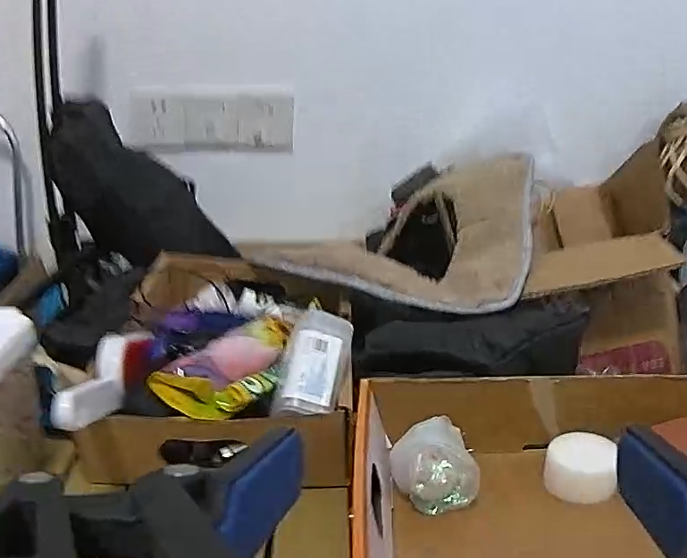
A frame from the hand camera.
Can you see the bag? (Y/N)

Y

